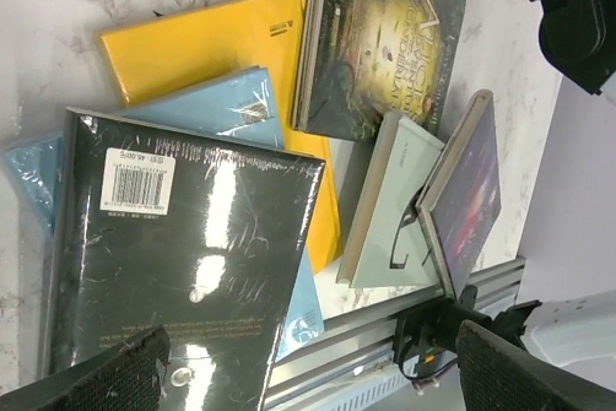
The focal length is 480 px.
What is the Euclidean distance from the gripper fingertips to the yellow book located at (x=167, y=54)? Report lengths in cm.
19.9
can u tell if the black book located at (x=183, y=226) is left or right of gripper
left
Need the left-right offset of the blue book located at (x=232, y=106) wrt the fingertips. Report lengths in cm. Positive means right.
-4.6
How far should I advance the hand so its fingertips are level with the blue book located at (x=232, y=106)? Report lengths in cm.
17.2
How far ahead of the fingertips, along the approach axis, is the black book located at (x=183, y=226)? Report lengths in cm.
11.1
